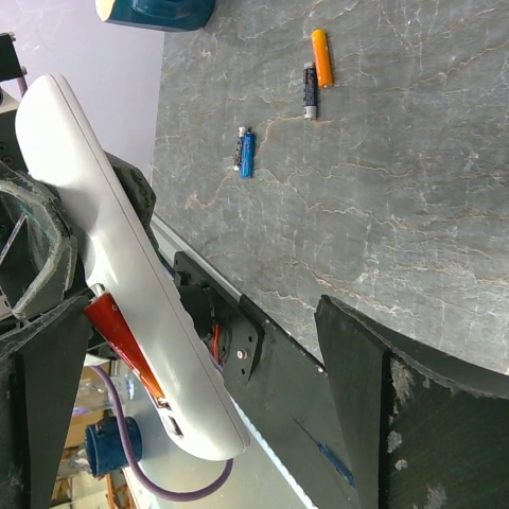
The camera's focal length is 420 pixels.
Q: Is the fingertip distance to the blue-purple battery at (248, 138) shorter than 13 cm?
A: no
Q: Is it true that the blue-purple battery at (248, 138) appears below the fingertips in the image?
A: No.
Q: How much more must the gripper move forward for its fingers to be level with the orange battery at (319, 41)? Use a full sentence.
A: Ignoring sideways offset, the orange battery at (319, 41) is ahead of the fingertips along the gripper's axis by 23.4 cm.
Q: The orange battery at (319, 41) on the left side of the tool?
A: no
